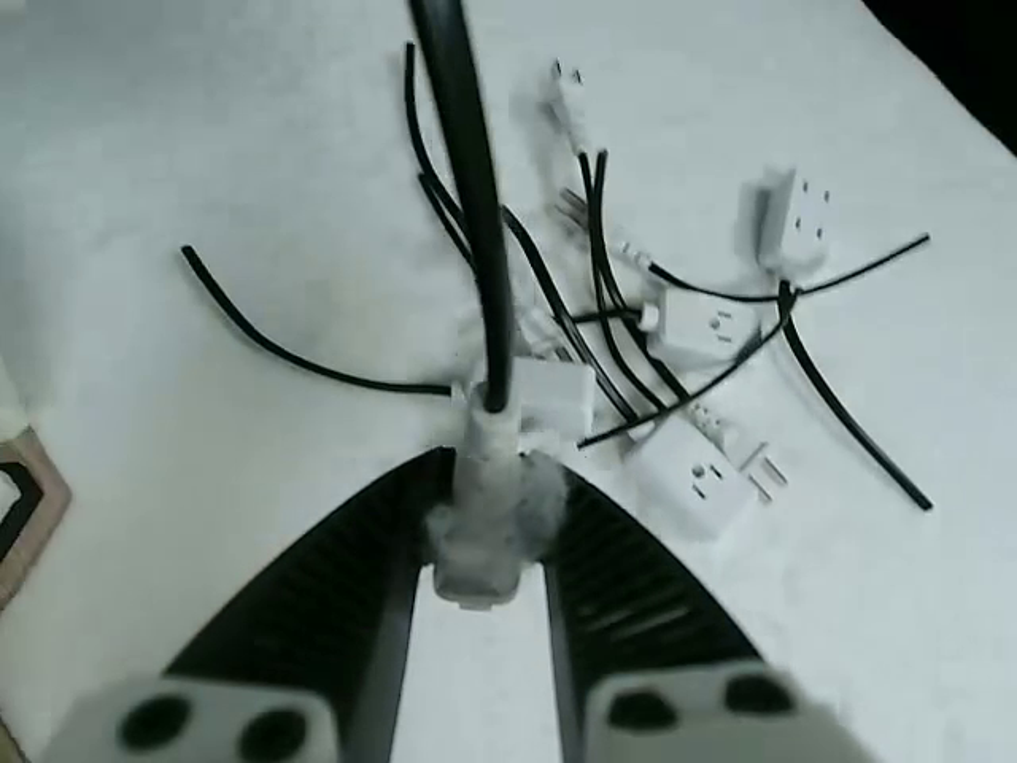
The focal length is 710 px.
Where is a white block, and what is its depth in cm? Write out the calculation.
Location: (544, 393)
Edges: (550, 430), (557, 361)
Size in pixels = √((557 − 550)² + (430 − 361)²) = 69 px
Actual size ≈ 2.8 cm
Depth = focal length × actual size / size in pixels = 710 × 2.8 / 69 = 28.8 cm
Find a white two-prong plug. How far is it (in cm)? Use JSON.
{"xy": [475, 531], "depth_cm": 12.0}
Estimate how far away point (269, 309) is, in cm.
29.2
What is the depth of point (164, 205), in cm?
29.5
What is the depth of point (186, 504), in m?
0.261
